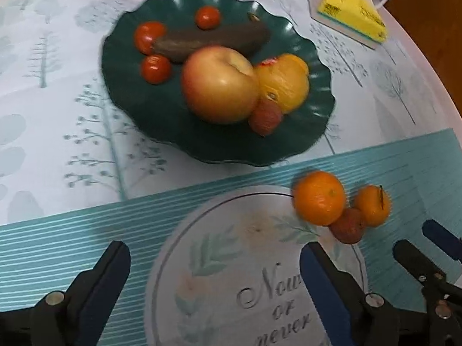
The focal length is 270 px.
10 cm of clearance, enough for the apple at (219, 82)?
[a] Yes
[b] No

a

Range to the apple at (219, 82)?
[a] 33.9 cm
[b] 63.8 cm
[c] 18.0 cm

c

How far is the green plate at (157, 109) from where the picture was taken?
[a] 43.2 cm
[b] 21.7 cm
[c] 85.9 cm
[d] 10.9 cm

b

